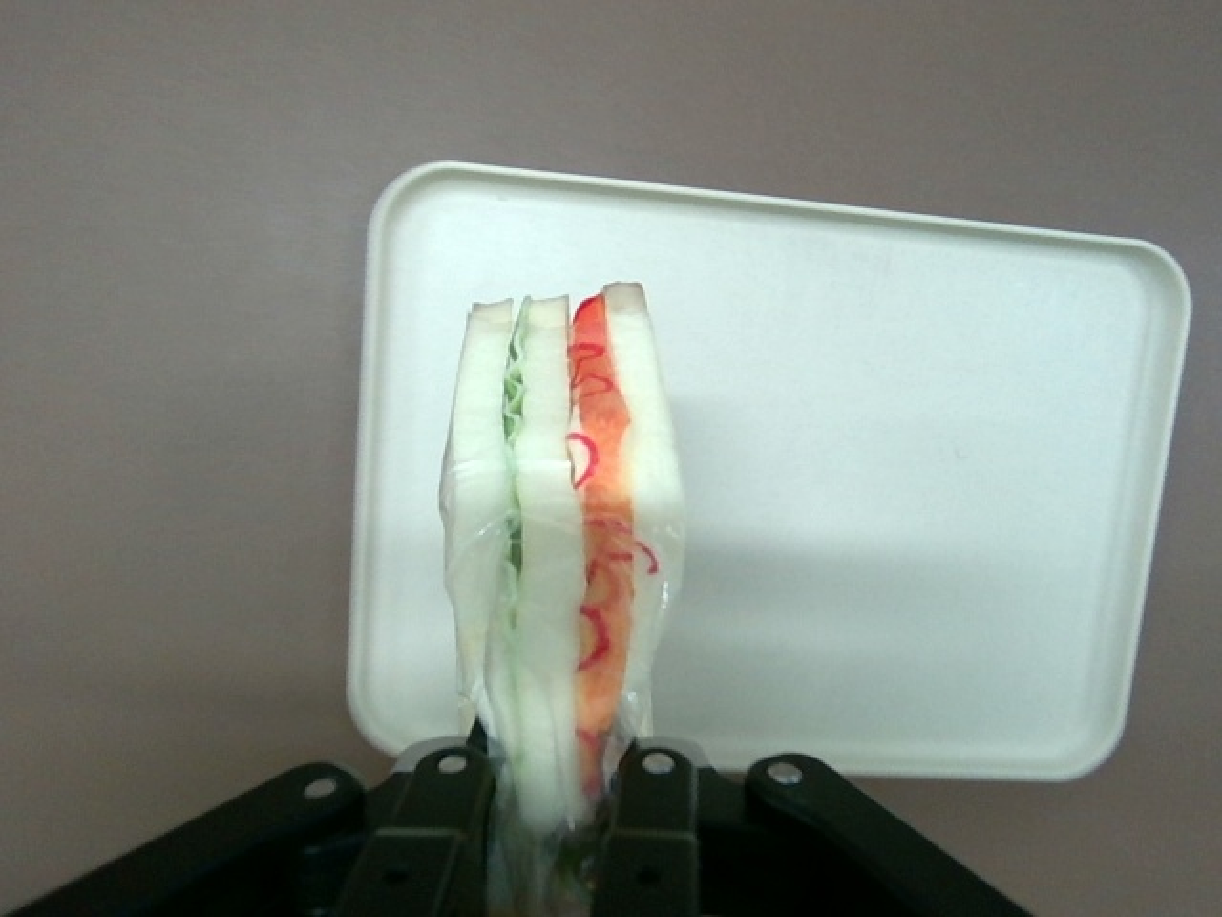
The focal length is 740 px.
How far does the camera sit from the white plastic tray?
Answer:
From the viewpoint of this photo, the white plastic tray is 352mm away.
